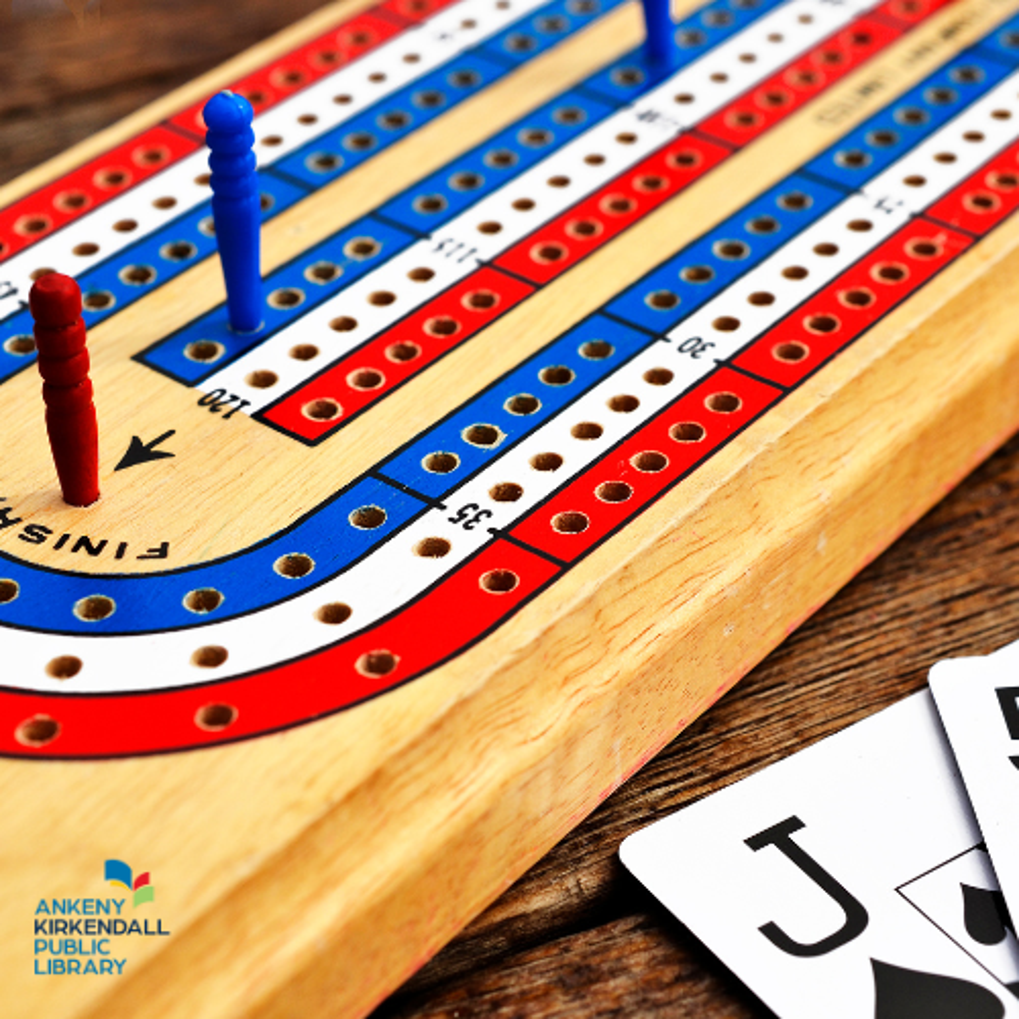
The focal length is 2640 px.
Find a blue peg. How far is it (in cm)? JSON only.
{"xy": [235, 206], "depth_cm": 36.8}
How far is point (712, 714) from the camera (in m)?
0.363
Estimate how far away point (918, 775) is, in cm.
34.6
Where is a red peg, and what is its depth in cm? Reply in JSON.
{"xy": [66, 386], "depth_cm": 33.8}
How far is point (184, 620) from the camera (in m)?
0.339
